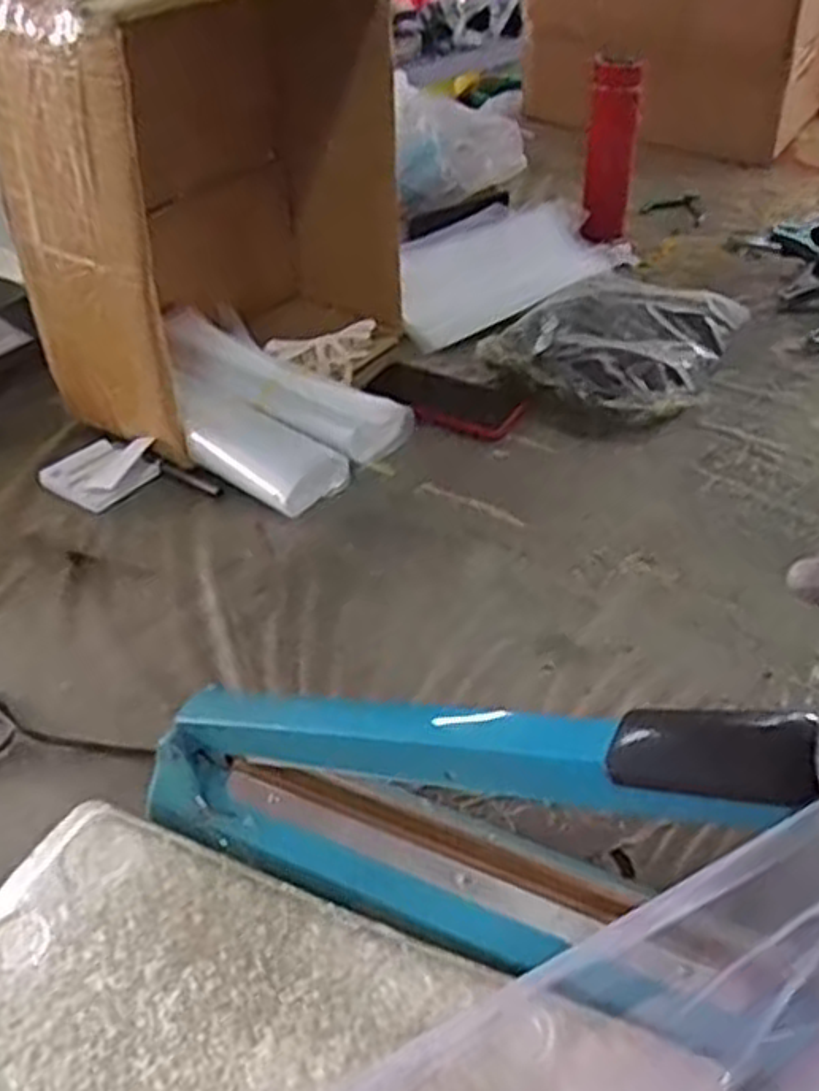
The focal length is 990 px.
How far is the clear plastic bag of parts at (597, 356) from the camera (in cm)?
111.8
